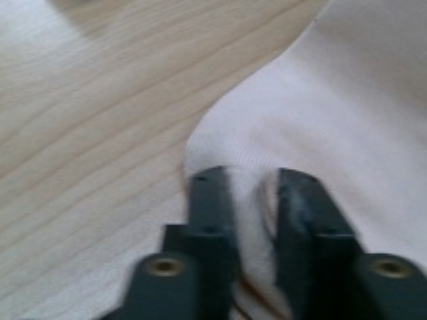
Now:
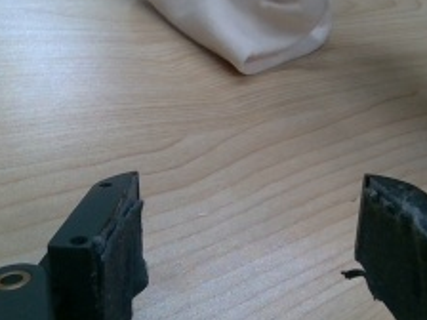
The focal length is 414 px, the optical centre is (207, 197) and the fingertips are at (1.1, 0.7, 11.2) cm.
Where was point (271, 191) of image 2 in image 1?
[90, 185]
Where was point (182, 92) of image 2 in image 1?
out of view
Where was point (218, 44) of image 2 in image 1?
out of view
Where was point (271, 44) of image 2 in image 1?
out of view
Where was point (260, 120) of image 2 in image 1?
[94, 74]
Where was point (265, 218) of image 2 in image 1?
[74, 229]
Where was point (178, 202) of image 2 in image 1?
out of view
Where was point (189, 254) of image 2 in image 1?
out of view
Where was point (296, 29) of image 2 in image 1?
out of view
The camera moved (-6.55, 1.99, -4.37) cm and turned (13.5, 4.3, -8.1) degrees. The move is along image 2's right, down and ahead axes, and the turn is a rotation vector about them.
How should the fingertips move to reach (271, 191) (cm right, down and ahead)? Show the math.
Same point in image 1: (90, 185)
Lens distortion: small
With the camera's turn undone = (90, 185) rotated by (-13.5, -4.3, 8.1) degrees = (49, 265)
Disparity in x = 49 - 271 = -222 px
Pixels from centre = 49 - 207 = -158 px
Depth = (focal length · move right - pixels from centre · move ahead) / disparity = (414 · (-6.55) - (-158) · (-4.37)) / (-222) = (-2711.7 - 690.46) / (-222) = -3402.16 / (-222) = 15.3 cm
Right of the camera = (x - centre x) · depth / focal length = (271 - 207) · 15.3 / 414 = 2.4 cm
Down from the camera = (y - centre y) · depth / focal length = (191 - 197) · 15.3 / 414 = -0.2 cm
Offset = (right, down, depth) - fingertips = (2.4, -0.2, 15.3) - (1.1, 0.7, 11.2) = (1.3, -0.9, 4.1) cm
Between the fingers? no
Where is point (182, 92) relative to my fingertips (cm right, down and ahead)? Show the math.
Same point in image 1: out of view, so can't triangulate
Depth ≈ 17.7 cm
Right of the camera = (x - centre x) · depth / focal length = (182 - 207) · 17.7 / 414 = -1.1 cm
Down from the camera = (y - centre y) · depth / focal length = (92 - 197) · 17.7 / 414 = -4.5 cm
Offset = (right, down, depth) - fingertips = (-1.1, -4.5, 17.7) - (1.1, 0.7, 11.2) = (-2.2, -5.2, 6.5) cm
Between the fingers? no
